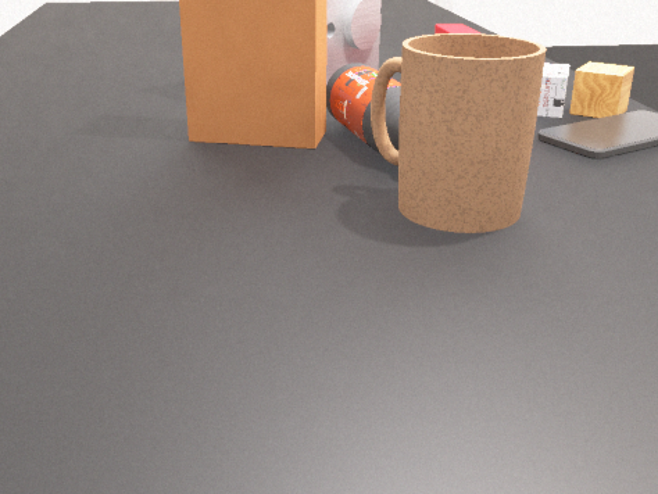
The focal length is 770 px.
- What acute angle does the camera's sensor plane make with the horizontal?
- 65°
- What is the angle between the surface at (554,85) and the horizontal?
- 90°
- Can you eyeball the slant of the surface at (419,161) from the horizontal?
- 88°
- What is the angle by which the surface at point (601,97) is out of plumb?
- 0°
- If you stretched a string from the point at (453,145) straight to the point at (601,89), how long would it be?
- 33 centimeters
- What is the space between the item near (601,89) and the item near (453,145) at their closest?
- 24 centimeters
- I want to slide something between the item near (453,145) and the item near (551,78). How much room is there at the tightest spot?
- 22 centimeters
